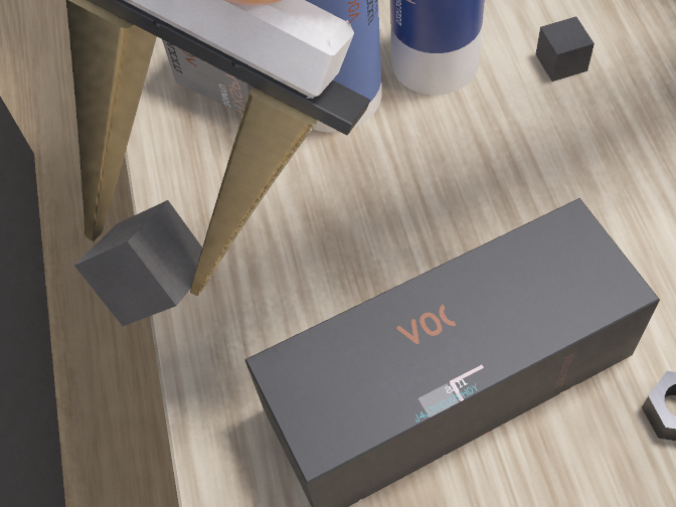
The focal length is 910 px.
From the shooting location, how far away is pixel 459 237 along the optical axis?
0.554m

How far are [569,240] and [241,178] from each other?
18.6 cm

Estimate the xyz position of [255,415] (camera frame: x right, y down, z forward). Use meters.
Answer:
(-0.046, 0.089, 0.505)

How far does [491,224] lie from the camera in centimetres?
55.7

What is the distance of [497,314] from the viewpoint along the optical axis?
45.0 centimetres

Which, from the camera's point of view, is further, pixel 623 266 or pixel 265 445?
pixel 265 445

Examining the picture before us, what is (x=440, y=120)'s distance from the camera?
0.601 m

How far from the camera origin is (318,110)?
347mm

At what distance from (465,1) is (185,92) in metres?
0.202

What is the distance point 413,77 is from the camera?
0.604 meters

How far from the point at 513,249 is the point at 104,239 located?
8.03 inches

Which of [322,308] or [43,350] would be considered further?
[43,350]

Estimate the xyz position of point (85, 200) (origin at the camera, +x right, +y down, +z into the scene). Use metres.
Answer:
(-0.115, -0.024, 0.420)

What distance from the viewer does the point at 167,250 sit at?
1.403 feet

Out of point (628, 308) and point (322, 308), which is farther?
point (322, 308)

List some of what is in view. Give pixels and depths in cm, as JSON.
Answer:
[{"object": "box", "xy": [451, 354], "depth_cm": 44.1}, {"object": "cube", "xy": [143, 264], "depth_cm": 41.4}]

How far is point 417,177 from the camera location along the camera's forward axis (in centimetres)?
57.9

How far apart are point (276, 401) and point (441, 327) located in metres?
0.088
